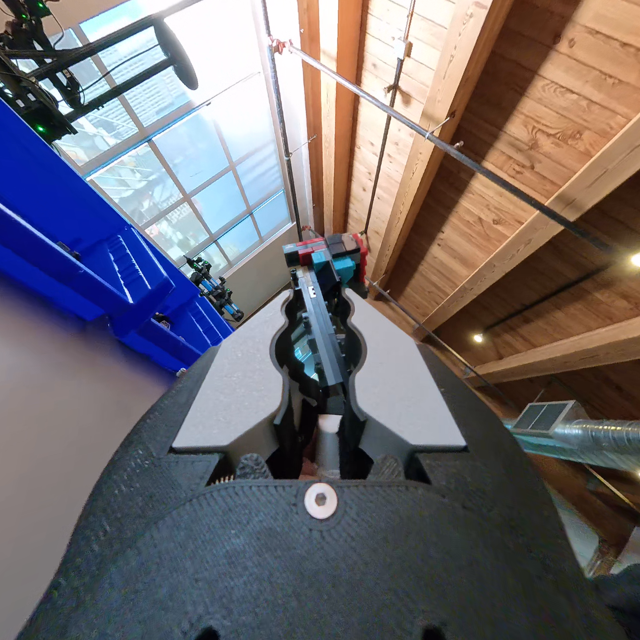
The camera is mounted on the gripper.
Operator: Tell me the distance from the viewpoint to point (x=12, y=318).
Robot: The distance from the camera to point (x=12, y=318) is 23 cm.
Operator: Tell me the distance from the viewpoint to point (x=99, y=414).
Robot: The distance from the camera to point (x=99, y=414) is 23 cm.
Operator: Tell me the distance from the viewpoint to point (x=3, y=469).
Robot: The distance from the camera to point (x=3, y=469) is 14 cm.
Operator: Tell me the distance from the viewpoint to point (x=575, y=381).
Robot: The distance from the camera to point (x=575, y=381) is 334 cm.
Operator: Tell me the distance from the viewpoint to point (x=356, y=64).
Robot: The distance from the camera to point (x=356, y=64) is 265 cm.
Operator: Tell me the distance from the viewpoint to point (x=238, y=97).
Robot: The distance from the camera to point (x=238, y=97) is 278 cm.
